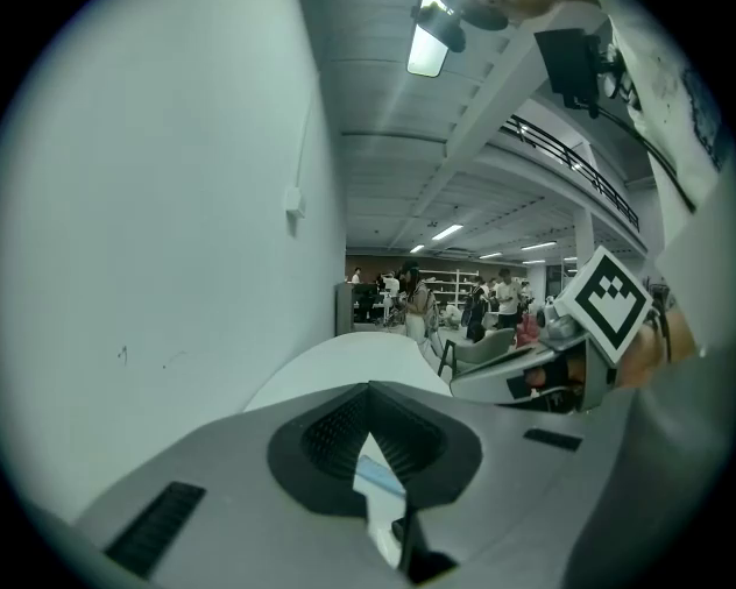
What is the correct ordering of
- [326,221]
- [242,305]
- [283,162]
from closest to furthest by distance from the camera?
1. [242,305]
2. [283,162]
3. [326,221]

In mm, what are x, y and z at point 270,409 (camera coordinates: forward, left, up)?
(68, 46, -54)

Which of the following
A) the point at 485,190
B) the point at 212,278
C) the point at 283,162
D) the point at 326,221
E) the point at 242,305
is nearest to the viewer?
the point at 212,278

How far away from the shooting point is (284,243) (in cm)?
55.8

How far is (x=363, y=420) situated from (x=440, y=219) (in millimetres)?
4200

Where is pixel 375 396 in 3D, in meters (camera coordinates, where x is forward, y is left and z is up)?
(0.095, -0.005, -0.060)

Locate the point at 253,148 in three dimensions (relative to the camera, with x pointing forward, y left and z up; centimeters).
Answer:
(30.5, 27.6, 35.5)

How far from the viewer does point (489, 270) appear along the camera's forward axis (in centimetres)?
434.8

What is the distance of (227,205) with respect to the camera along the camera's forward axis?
0.273 m

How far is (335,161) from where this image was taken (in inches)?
51.20

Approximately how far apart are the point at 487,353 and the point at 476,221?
3.610 meters

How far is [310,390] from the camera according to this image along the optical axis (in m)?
0.431

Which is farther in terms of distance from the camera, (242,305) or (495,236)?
(495,236)

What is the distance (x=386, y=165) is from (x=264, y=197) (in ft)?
7.175

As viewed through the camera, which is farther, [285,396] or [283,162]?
[283,162]

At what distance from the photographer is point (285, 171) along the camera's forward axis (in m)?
0.493

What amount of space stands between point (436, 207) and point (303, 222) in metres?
3.180

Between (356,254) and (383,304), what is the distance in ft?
4.937

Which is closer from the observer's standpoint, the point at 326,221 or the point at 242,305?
the point at 242,305

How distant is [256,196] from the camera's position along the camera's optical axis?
14.40 inches

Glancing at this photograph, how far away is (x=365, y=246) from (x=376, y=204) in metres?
1.479

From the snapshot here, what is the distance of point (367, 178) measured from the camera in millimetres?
2290

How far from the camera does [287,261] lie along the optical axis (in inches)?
23.07
